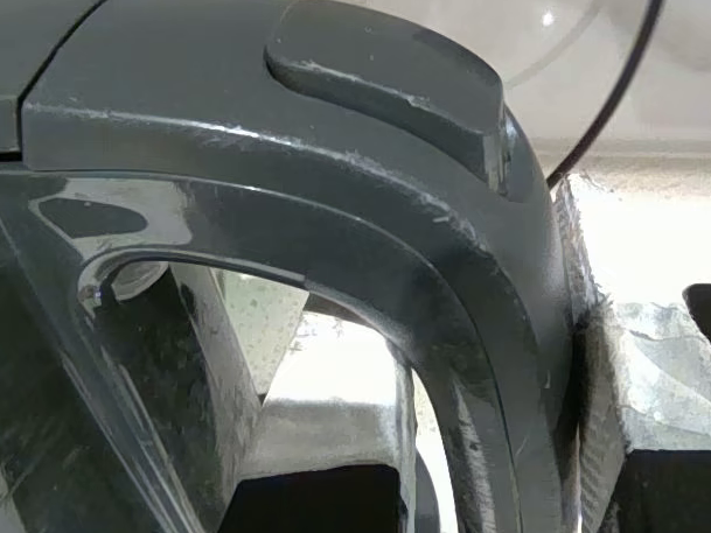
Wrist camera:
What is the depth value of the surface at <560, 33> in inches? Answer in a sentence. That's 16 inches.
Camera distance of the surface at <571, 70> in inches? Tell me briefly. Looks like 16 inches.
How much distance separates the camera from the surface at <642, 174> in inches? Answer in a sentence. Its depth is about 19 inches.
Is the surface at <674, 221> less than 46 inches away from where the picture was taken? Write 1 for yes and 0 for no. 1
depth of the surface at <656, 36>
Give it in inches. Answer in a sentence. The depth is 16 inches.
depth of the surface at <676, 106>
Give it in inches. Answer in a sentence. It's 17 inches away.
